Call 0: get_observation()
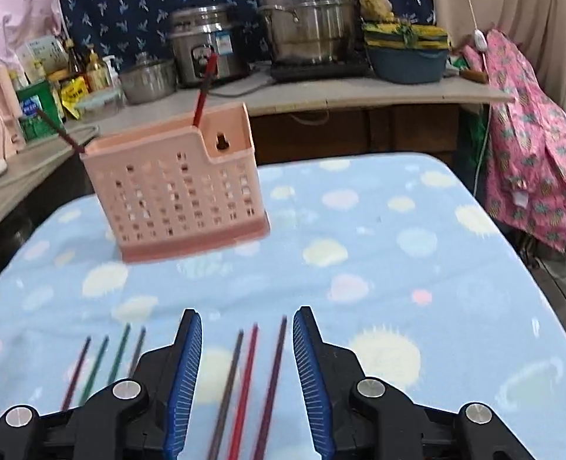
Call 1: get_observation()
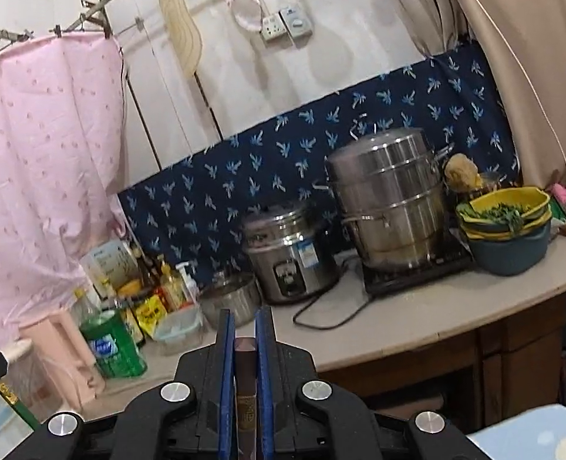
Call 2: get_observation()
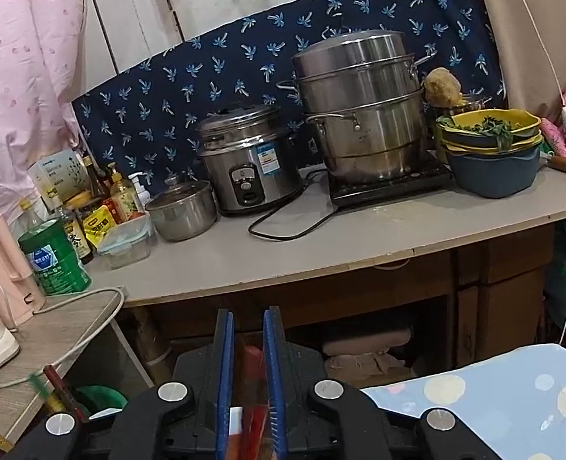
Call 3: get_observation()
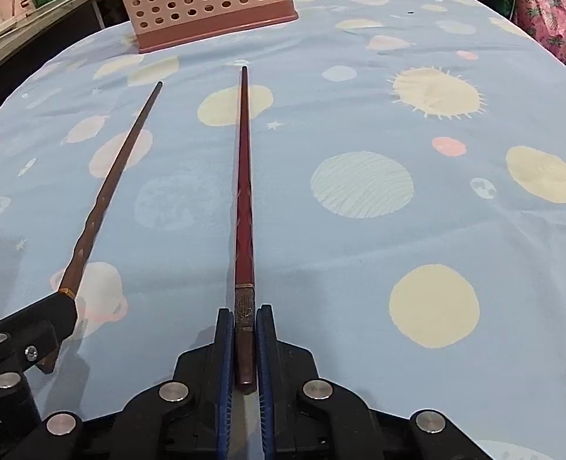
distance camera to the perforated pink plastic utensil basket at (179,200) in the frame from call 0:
15.0 inches
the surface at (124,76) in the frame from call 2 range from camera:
42.2 inches
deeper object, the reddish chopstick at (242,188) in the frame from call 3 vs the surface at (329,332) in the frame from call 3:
The reddish chopstick at (242,188) in the frame from call 3
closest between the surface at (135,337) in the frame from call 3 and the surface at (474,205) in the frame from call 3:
The surface at (135,337) in the frame from call 3
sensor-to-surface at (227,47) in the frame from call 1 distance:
48.8 inches
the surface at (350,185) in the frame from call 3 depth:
6.7 inches
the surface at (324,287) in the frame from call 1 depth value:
40.4 inches
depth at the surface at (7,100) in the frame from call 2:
32.4 inches
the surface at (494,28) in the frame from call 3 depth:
11.9 inches
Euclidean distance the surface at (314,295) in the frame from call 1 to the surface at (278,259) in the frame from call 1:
6.0 inches
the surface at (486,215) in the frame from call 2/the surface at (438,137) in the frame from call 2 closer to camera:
The surface at (486,215) in the frame from call 2
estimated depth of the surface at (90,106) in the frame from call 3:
11.0 inches
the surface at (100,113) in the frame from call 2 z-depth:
44.9 inches
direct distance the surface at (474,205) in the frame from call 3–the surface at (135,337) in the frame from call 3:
6.2 inches
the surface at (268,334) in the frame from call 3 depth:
3.9 inches
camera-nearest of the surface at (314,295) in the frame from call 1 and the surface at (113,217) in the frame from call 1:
The surface at (314,295) in the frame from call 1
